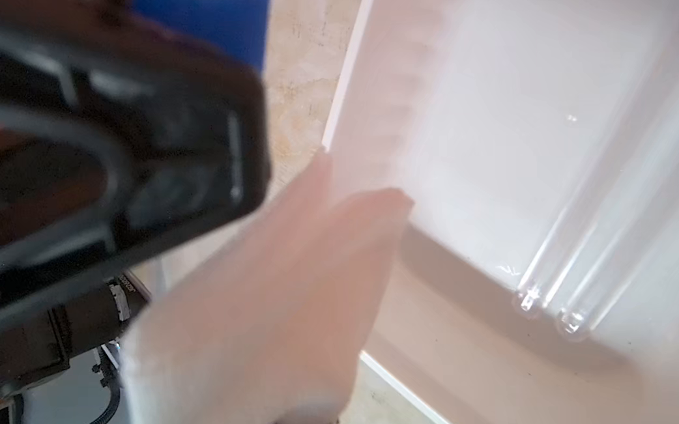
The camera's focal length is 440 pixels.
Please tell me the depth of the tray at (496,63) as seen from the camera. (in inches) about 8.5 inches
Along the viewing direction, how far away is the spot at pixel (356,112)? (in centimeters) about 20.4 centimeters
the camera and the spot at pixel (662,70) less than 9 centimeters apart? nope
